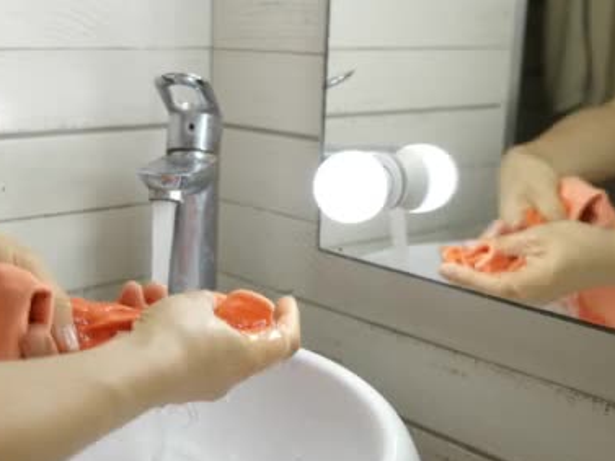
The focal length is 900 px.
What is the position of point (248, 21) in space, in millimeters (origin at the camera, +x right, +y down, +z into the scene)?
(-74, -262, 1130)

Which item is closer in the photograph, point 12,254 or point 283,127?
point 12,254

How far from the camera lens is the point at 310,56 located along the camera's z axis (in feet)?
3.51

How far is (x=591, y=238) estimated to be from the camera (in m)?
0.91

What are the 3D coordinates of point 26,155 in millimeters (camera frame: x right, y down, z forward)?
(-323, -87, 1016)

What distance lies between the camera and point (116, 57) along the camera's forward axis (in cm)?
108

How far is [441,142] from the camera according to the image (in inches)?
42.5

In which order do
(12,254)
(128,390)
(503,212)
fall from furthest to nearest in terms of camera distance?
1. (503,212)
2. (12,254)
3. (128,390)

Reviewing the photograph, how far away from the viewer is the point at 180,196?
3.14ft

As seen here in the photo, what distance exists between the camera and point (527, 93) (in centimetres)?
105

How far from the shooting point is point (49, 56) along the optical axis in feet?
3.32

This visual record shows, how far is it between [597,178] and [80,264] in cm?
60

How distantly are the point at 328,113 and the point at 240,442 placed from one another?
0.40 meters

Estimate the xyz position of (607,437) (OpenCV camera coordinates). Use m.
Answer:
(0.26, 0.18, 0.82)

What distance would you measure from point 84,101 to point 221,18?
224 mm

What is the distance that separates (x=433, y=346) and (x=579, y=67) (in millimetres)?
341

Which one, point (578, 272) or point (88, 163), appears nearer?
point (578, 272)

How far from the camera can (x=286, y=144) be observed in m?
1.11

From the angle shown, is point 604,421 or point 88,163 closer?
point 604,421

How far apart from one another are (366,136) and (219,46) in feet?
0.81

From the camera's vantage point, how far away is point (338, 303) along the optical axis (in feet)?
3.49

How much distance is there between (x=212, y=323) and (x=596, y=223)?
49cm

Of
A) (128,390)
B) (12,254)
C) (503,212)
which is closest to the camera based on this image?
(128,390)
